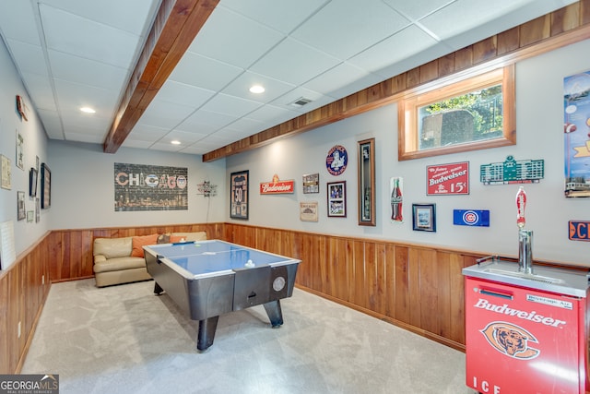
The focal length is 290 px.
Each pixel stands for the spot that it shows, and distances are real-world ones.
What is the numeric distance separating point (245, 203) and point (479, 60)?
4.98m

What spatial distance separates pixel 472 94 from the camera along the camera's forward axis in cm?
286

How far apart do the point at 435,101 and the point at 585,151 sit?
4.54 ft

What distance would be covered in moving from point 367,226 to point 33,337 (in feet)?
12.7

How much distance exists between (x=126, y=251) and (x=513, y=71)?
628cm

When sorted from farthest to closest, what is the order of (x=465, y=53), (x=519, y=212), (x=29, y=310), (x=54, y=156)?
(x=54, y=156) > (x=29, y=310) > (x=465, y=53) > (x=519, y=212)

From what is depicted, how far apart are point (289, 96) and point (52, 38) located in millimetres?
2177

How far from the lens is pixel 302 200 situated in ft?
15.9

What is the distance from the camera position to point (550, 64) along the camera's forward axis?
2289 millimetres

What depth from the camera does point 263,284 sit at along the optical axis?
116 inches

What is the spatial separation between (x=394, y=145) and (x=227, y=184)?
4820mm

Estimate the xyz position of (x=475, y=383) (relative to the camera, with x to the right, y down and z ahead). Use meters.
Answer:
(1.28, 1.32, 2.05)

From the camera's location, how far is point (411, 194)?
10.7 feet

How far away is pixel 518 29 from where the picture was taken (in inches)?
87.3

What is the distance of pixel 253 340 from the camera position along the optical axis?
116 inches

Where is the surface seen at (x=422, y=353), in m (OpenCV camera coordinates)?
(1.19, 1.46, 2.70)

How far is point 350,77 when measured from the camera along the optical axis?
2990 millimetres

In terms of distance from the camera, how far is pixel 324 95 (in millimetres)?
3484

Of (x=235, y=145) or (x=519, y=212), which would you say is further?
(x=235, y=145)

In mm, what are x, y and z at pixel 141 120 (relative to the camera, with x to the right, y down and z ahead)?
(-2270, -1132, 4277)

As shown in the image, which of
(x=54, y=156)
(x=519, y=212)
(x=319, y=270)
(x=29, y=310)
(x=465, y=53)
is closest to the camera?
(x=519, y=212)

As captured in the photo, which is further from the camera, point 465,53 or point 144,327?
point 144,327

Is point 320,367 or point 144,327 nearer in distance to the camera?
point 320,367
